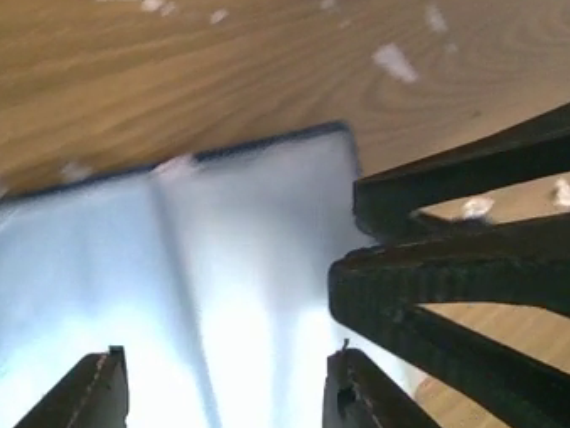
**Is the point at column 280, row 95 further back in the scene than the point at column 166, row 241? (Y/N)**
Y

**How far is the point at column 506, row 115 beyond the point at column 393, row 231 as seen from the camera? Tell me briefly.**
Something like 12.5 cm.

**What's the distance to the point at column 520, row 400 from the camera position? Answer in a sentence.**
I'd estimate 13.7 cm.

**What's the z-distance of the point at column 39, row 74 from the camera? Tell me briefly.**
Around 16.9 cm.

**Distance of the point at column 206, row 381 from the lens? Answer in a sentence.**
It's roughly 18.2 cm from the lens.

**Q: distance between the point at column 280, row 95 and the point at column 520, row 400? Tell me briefly.**
Roughly 12.2 cm.

